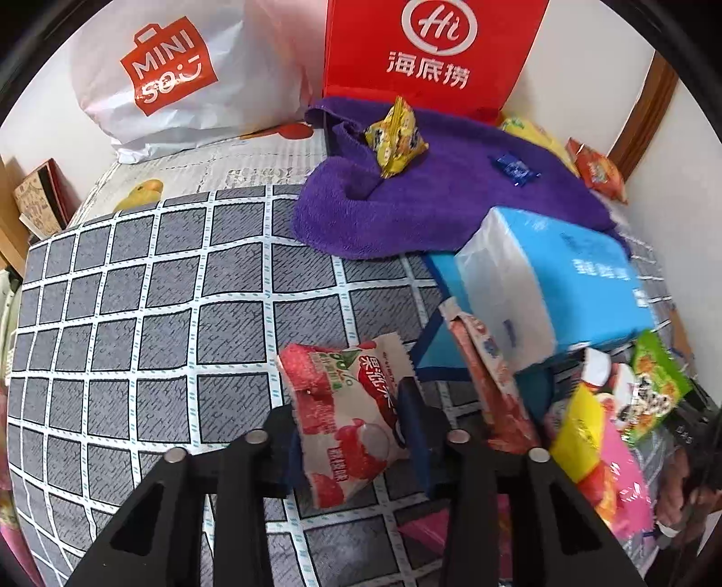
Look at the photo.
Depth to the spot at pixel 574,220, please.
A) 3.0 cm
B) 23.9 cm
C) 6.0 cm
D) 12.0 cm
B)
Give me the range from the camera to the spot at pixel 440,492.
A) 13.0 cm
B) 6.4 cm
B)
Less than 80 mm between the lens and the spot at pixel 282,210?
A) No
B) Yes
A)
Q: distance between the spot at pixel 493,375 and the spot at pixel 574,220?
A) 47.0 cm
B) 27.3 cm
B)
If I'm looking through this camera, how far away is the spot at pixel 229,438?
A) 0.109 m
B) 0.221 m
A)
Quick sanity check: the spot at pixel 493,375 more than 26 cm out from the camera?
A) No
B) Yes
A)
